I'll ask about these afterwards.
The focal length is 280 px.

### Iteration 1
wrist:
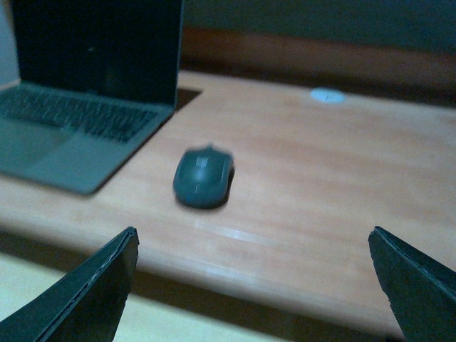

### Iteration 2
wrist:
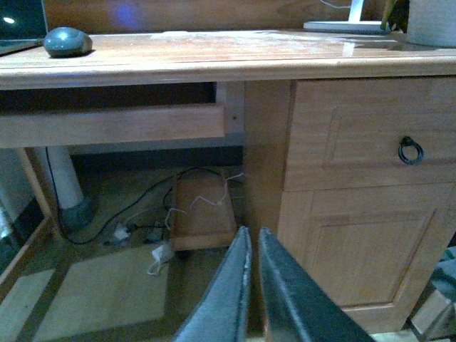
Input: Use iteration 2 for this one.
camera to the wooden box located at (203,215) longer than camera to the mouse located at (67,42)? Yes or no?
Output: yes
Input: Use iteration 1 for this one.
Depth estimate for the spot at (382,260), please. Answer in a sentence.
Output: The spot at (382,260) appears at a camera distance of 3.7 in.
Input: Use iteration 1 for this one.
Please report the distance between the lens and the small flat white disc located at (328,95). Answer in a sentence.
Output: Relative to the camera, the small flat white disc located at (328,95) sits at a depth of 23.9 in.
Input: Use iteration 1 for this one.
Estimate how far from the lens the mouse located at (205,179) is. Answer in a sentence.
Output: In camera coordinates, the mouse located at (205,179) has a depth of 11.5 in.
